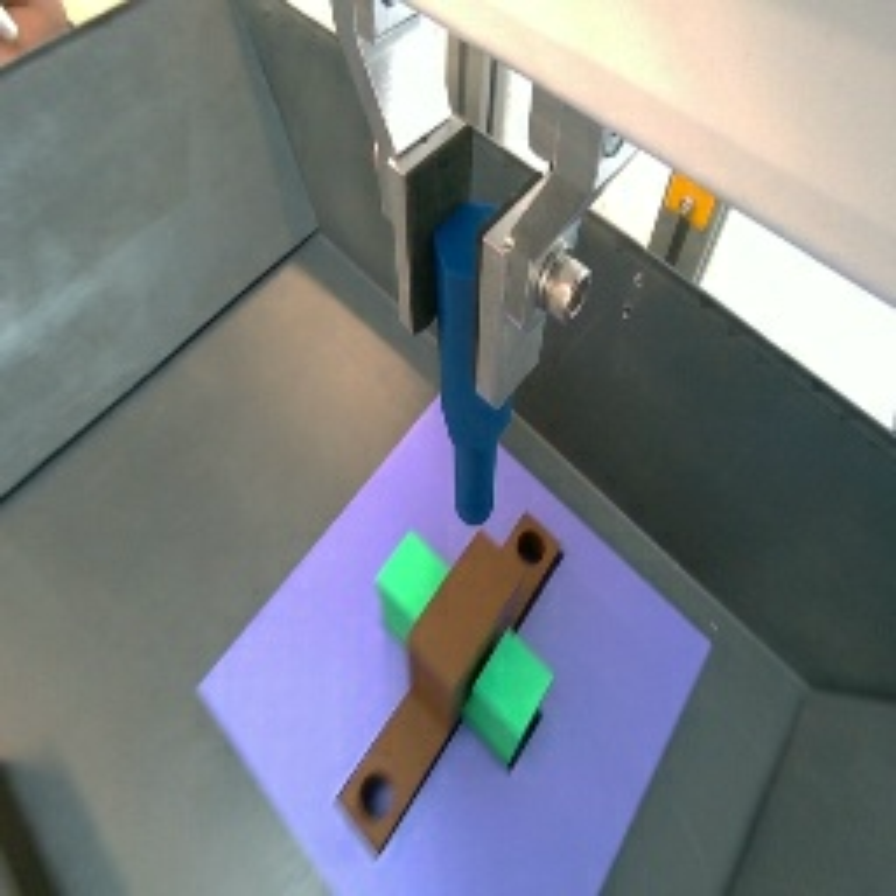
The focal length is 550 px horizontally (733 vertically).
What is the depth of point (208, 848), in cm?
34.4
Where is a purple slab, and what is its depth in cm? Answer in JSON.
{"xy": [313, 680], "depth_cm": 33.5}
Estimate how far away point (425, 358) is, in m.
0.51
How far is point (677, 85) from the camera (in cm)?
6.5
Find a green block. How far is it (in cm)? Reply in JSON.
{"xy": [509, 691], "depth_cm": 28.1}
